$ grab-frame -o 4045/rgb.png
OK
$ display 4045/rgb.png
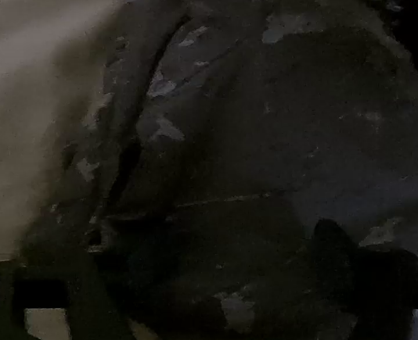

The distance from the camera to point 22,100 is 0.183 metres.
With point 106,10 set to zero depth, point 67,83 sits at -0.053 metres.
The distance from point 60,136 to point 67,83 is 0.035 metres.
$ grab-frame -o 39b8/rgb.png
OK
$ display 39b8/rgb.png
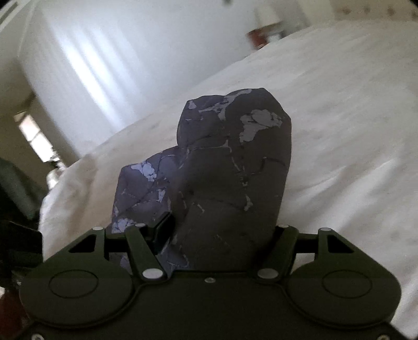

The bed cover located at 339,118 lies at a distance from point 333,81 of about 0.198 metres.
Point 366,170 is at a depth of 0.229 metres.
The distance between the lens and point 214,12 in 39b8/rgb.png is 1.265 metres.
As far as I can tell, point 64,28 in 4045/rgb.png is 0.227 metres from the camera.
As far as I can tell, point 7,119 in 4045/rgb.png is 0.173 metres from the camera.
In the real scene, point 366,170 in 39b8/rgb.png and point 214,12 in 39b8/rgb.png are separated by 1.762 metres, point to point.
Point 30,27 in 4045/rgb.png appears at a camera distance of 0.215 metres.
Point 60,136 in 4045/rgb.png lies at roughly 0.180 metres from the camera.
